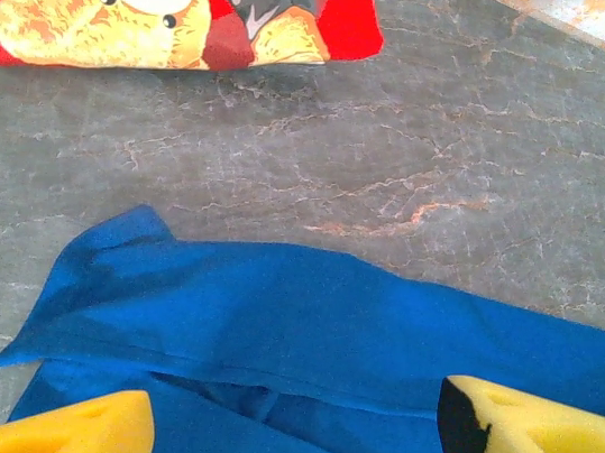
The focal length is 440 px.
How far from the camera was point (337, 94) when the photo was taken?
14.82 inches

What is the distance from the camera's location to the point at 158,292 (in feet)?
0.846

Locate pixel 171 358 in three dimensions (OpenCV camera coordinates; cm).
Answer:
(-7.8, 7.8, 25.7)

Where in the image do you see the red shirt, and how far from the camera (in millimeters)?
(158, 12), 278 millimeters

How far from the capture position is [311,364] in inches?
11.26

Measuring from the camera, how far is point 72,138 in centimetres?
29.3

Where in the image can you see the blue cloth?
(304, 325)

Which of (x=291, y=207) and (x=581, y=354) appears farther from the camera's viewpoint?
(x=581, y=354)

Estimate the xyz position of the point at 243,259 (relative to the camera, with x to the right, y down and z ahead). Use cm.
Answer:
(-3.9, 2.2, 28.7)

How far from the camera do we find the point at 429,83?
414mm

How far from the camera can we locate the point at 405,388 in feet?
1.015

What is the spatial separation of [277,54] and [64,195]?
0.171 metres

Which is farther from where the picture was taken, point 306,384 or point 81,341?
point 306,384

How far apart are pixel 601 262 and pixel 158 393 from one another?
404 mm

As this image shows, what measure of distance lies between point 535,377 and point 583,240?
0.150m

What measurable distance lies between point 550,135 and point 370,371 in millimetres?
312

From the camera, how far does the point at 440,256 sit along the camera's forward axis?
0.361 m

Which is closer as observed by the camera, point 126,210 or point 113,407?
point 113,407

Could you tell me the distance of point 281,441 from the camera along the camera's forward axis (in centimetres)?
26.9
